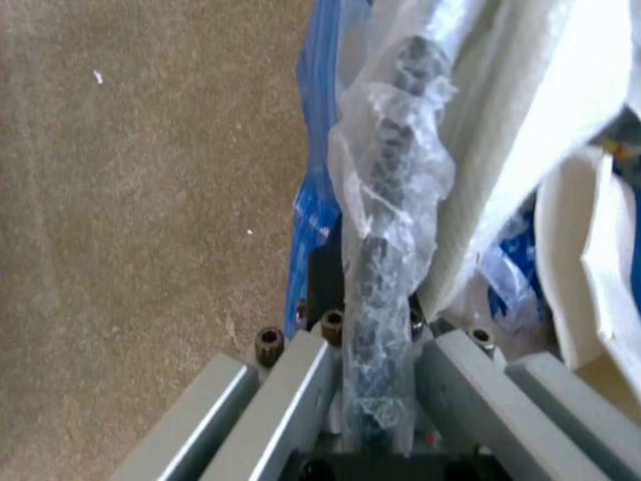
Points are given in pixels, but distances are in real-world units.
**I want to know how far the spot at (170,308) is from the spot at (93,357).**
85 mm

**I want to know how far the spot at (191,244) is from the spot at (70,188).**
152 mm

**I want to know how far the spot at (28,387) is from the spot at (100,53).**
294 mm

